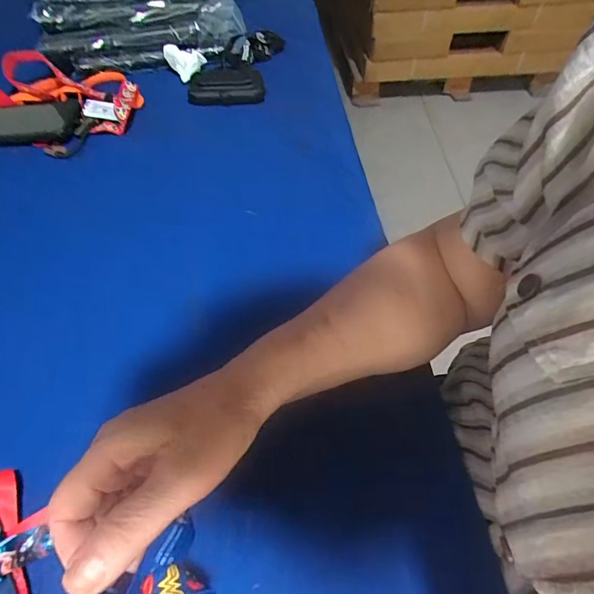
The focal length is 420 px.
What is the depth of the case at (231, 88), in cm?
62.6
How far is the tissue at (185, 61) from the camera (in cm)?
65.9
